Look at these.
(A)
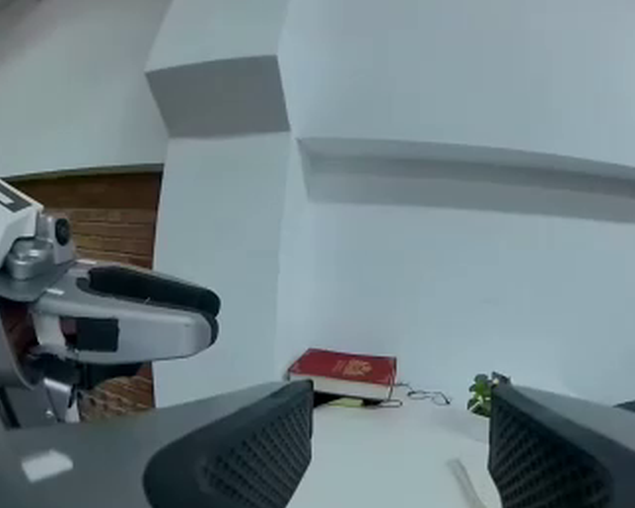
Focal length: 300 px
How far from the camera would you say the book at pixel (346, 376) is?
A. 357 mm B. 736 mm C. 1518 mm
B

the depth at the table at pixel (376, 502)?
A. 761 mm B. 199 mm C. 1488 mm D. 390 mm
D

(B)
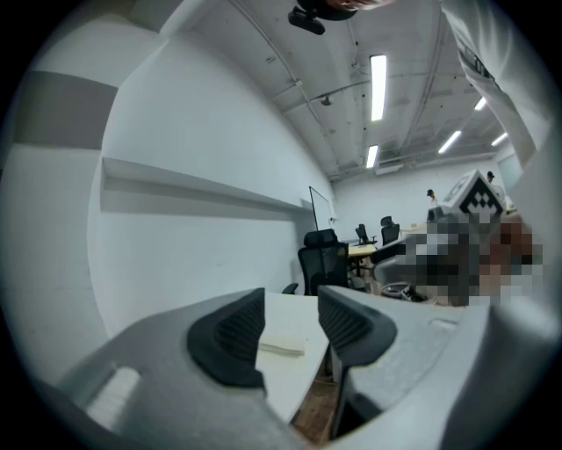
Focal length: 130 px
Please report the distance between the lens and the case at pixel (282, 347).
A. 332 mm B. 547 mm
A

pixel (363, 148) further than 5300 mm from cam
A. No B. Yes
A

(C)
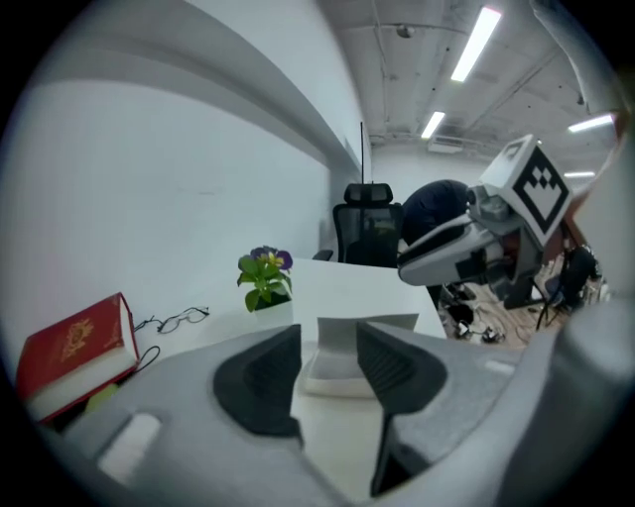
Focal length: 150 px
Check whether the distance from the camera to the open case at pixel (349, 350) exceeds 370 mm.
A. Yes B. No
B

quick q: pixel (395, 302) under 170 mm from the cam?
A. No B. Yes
A

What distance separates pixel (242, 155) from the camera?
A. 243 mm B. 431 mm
B

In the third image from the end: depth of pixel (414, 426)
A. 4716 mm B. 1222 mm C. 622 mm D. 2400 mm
C

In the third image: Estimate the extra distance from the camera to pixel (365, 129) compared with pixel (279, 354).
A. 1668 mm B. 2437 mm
B

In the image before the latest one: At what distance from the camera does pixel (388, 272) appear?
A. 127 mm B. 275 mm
A

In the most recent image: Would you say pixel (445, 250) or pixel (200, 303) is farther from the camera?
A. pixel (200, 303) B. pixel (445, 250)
A

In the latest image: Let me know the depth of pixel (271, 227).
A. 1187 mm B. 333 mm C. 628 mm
C

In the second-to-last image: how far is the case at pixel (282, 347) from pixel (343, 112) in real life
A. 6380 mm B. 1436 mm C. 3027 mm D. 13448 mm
C

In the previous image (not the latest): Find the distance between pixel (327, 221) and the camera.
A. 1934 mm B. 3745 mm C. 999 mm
A

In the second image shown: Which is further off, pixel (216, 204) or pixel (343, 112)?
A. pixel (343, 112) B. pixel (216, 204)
A

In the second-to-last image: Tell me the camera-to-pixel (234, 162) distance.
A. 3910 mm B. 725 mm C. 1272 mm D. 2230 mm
B

